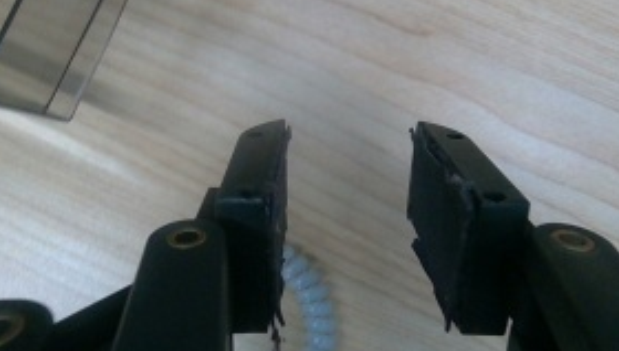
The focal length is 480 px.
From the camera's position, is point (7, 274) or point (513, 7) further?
point (513, 7)

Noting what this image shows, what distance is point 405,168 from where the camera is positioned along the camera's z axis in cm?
15.3

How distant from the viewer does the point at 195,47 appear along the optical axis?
0.155 meters

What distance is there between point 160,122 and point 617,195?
148 millimetres

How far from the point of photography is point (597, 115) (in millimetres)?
159

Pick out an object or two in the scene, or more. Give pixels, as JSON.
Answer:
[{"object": "ring", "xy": [310, 325]}]

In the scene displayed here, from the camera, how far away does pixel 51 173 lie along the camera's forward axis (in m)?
0.147

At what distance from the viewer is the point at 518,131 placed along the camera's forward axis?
0.157 m

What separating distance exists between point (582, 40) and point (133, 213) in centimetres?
15.9

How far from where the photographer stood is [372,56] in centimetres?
15.8

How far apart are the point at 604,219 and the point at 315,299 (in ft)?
0.313

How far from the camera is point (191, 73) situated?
15.4cm

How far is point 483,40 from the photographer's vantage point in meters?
0.161

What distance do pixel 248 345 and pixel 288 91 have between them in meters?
0.078

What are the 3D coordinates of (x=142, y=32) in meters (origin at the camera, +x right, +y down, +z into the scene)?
(-0.055, -0.048, 0.155)

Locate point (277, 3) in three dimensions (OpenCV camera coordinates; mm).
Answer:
(-11, -58, 159)
